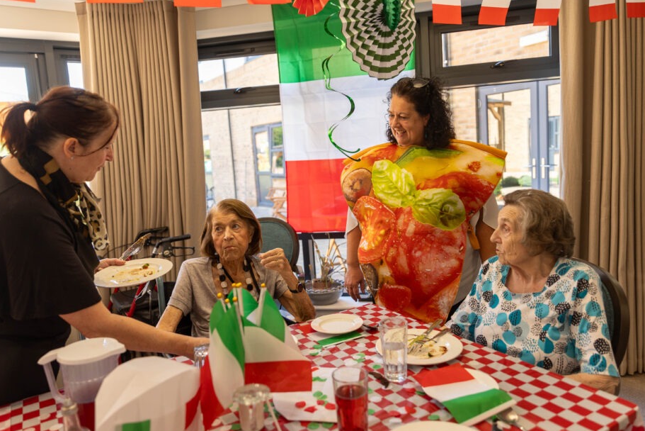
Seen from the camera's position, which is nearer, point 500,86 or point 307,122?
point 307,122

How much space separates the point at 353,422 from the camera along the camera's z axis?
0.98m

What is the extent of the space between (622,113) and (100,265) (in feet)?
9.10

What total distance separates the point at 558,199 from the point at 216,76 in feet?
9.41

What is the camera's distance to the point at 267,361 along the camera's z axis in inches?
43.0

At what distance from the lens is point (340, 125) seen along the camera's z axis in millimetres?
3172

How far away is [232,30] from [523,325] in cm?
288

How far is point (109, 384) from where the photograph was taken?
0.85 m

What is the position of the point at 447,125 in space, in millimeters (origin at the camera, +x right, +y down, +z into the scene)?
(532, -383, 2079)

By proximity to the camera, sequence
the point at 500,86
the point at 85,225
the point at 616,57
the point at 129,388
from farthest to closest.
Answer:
1. the point at 500,86
2. the point at 616,57
3. the point at 85,225
4. the point at 129,388

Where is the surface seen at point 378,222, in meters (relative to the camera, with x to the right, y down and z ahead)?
(0.24, 0.03, 2.11)

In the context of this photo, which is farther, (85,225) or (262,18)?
(262,18)

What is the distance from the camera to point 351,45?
1666mm

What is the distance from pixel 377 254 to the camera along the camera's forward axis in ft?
6.86

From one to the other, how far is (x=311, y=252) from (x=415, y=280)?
161cm

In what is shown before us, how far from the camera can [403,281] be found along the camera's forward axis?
6.82ft

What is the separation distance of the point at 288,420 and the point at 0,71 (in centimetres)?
352

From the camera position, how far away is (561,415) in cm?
106

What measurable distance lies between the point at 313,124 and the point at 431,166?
135 cm

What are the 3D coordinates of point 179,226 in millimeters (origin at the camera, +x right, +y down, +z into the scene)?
(-991, 75, 3397)

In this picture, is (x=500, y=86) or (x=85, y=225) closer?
(x=85, y=225)

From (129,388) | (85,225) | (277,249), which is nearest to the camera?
(129,388)

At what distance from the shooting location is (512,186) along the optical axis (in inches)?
181
